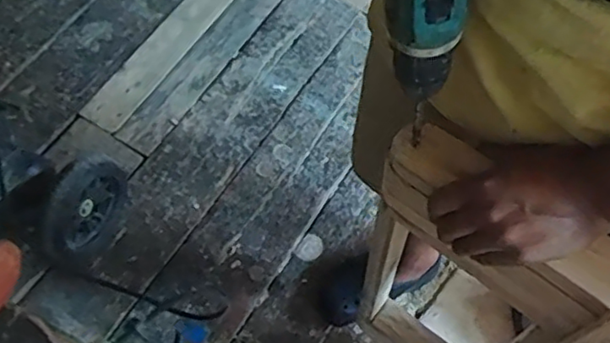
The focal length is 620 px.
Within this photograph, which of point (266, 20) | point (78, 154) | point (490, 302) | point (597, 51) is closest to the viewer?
point (597, 51)

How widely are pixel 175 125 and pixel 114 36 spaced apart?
1.068 ft

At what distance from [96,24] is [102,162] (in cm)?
57.3

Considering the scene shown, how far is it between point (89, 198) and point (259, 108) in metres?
0.432

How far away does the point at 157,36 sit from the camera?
152.1 cm

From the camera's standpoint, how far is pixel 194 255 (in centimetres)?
125.2

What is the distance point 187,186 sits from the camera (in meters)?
1.330

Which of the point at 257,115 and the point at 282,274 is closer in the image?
the point at 282,274

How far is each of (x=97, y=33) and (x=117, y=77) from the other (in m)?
0.152

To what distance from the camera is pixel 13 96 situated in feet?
4.776

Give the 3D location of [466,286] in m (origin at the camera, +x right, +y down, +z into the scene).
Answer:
(0.317, 0.226, 1.219)

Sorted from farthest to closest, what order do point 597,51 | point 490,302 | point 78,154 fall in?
point 78,154 → point 490,302 → point 597,51

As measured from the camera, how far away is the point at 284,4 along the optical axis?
157.1 centimetres

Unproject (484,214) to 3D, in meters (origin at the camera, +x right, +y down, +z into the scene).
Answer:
(0.129, 0.031, 0.447)

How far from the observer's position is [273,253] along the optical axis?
1.256 meters

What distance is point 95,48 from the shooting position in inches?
59.92

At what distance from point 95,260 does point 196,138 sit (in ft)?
1.107

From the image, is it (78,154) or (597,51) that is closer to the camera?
(597,51)

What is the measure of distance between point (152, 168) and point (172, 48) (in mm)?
331

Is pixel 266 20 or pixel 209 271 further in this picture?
pixel 266 20

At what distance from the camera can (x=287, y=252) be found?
125.8cm

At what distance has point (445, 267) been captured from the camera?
1228 mm

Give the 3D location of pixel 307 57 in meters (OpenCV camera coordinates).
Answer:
(0.005, -0.273, 1.482)
